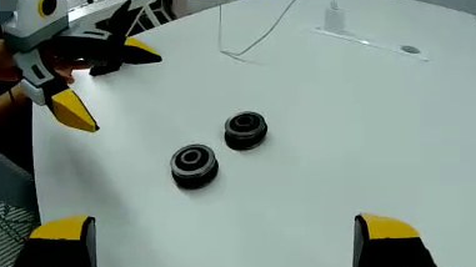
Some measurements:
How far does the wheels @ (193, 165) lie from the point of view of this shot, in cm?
22.5cm
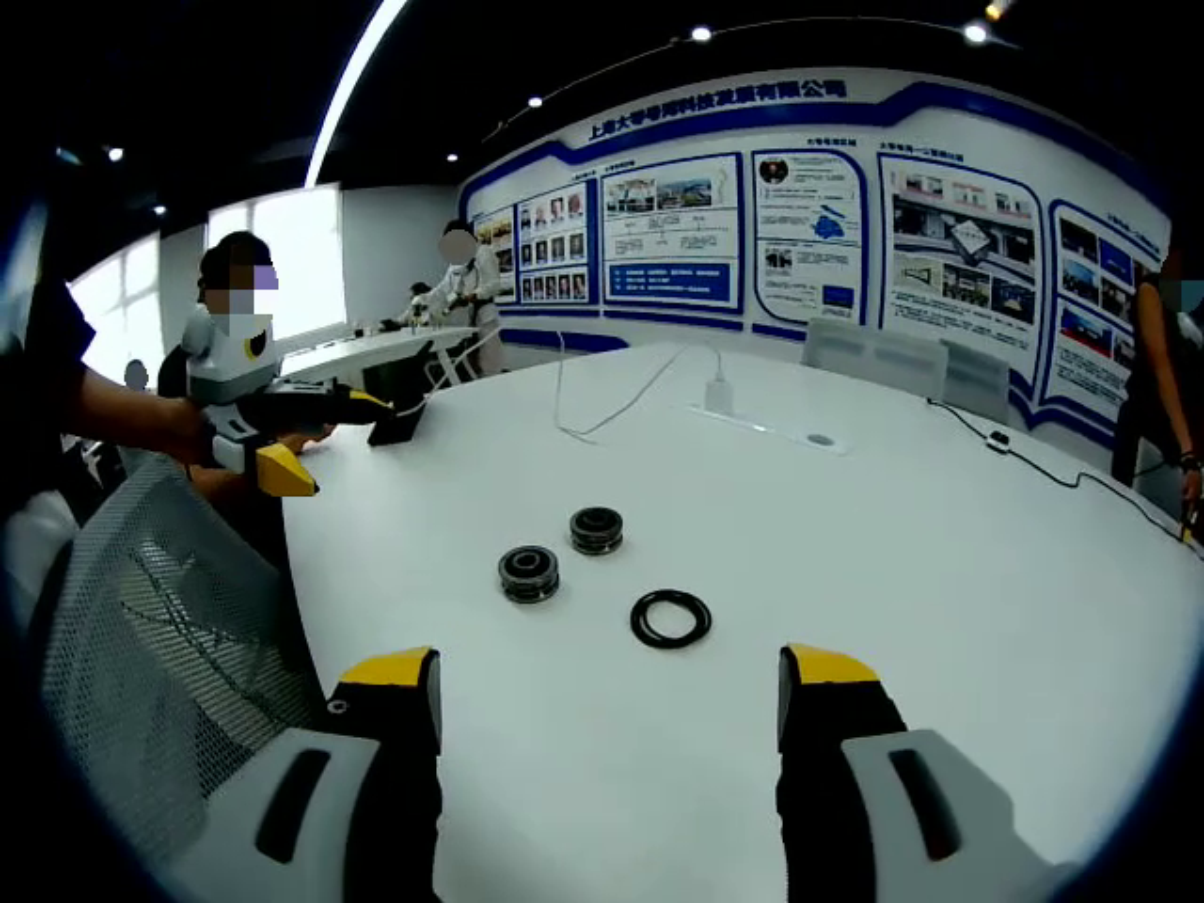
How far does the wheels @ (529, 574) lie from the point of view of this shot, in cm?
24.9cm
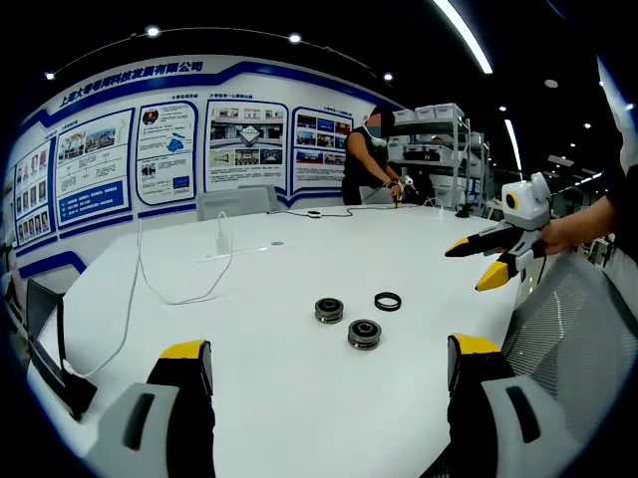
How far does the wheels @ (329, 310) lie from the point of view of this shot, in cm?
28.3cm
